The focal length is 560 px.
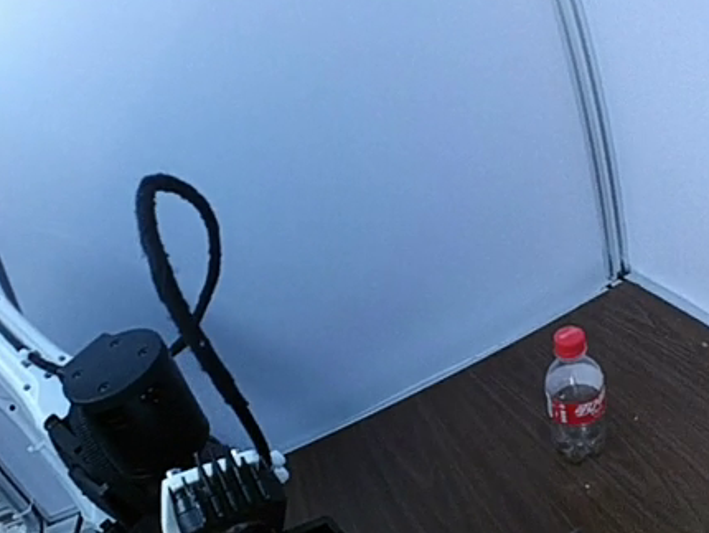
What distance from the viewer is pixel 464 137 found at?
28.30 inches

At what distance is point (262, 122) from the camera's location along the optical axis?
2.075 feet

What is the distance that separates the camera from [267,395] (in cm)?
74.6

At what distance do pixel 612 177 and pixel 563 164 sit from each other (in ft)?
0.284

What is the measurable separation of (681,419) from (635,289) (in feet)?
0.905

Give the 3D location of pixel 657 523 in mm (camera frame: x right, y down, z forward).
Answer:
(297, 244, 448)

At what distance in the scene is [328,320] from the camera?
29.07 inches

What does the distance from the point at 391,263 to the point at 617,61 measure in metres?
0.421

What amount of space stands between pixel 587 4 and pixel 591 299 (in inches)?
17.07

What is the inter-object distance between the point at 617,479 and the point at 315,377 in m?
0.418

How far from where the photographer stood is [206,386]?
71.9cm

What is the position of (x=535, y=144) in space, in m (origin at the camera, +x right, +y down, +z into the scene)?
(0.257, -0.173, 0.757)

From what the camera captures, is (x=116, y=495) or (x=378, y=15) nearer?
(x=116, y=495)

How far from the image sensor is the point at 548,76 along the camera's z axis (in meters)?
0.731

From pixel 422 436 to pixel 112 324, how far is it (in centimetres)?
41.2

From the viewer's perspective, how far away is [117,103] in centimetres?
57.3

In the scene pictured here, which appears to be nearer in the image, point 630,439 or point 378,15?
point 630,439

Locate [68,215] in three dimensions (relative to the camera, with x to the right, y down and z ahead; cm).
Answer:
(-33.2, -6.2, 59.2)

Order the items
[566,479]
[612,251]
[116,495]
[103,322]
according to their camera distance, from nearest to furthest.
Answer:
[116,495]
[566,479]
[103,322]
[612,251]

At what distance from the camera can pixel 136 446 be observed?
0.780ft

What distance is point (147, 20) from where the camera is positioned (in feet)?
1.814

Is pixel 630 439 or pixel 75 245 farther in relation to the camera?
pixel 75 245

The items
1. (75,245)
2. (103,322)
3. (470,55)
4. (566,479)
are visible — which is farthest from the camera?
(470,55)
